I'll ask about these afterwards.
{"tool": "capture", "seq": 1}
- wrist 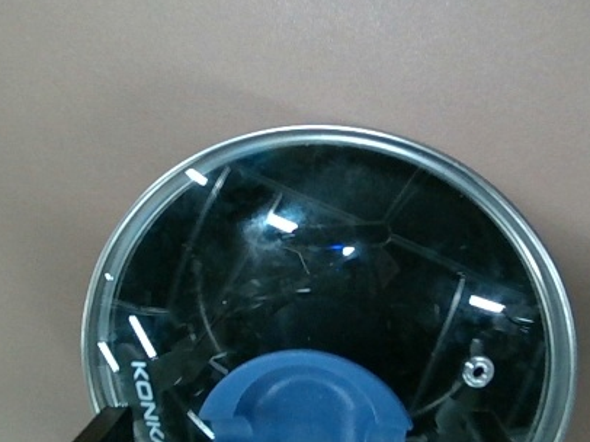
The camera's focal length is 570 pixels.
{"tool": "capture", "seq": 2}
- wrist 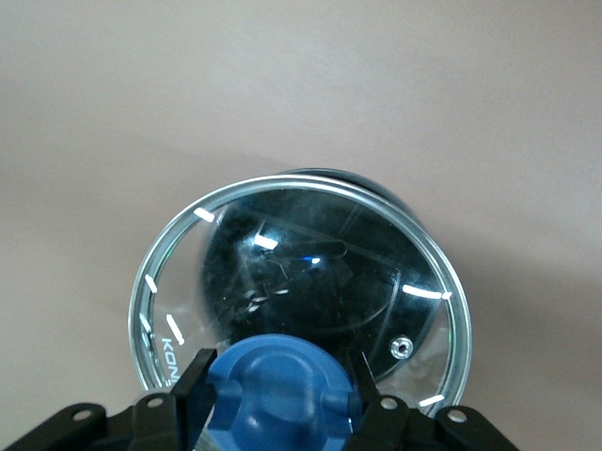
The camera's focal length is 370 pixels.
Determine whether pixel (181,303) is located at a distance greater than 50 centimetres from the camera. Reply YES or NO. NO
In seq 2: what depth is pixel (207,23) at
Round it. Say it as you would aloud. thirty-one centimetres
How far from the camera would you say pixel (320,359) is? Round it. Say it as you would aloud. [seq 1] seventeen centimetres
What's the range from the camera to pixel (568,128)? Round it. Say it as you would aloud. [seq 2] thirty centimetres
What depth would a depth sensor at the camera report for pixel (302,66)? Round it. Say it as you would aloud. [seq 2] thirty-one centimetres
